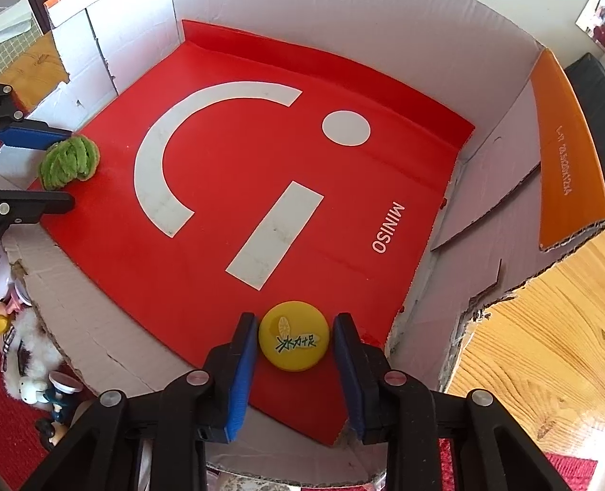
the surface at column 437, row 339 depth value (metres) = 0.10
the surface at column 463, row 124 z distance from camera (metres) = 0.16
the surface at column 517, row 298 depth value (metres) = 0.16
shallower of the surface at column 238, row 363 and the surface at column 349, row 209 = surface at column 238, row 363
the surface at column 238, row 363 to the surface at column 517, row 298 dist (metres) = 0.18
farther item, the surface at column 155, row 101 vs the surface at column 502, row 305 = surface at column 155, row 101
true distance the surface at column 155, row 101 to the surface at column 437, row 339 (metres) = 0.23
